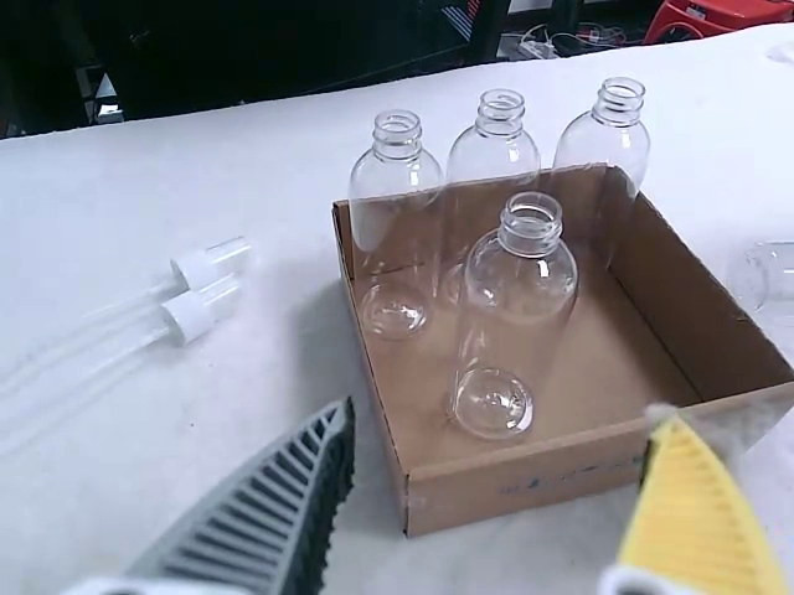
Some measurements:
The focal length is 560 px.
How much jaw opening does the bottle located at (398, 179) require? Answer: 4.7 cm
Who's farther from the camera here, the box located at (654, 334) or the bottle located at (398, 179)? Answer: The box
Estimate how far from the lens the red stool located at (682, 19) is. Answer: 139.9 cm
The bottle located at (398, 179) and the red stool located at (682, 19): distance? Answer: 148.4 cm
